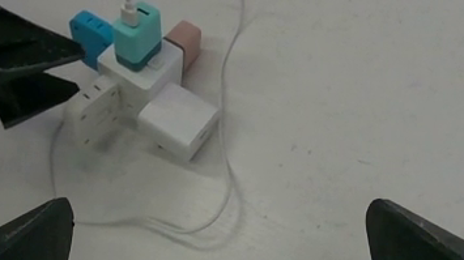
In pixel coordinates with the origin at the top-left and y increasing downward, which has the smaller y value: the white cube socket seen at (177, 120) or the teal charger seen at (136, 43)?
the teal charger
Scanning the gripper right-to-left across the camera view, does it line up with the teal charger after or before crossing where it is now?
after
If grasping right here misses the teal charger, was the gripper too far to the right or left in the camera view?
right
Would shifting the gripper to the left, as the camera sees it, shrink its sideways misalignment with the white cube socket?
yes
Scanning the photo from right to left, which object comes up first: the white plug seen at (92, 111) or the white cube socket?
the white cube socket
